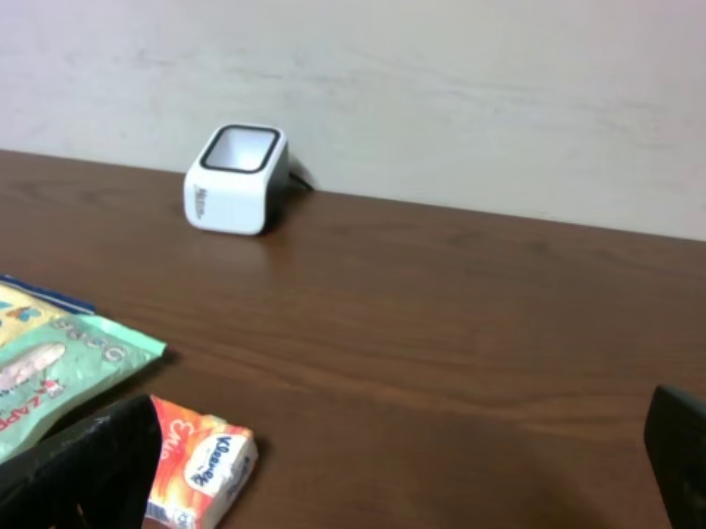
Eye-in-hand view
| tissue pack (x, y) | x=202, y=463 |
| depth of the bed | Not visible |
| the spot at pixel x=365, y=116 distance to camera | 54.8 cm |
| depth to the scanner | 47.3 cm |
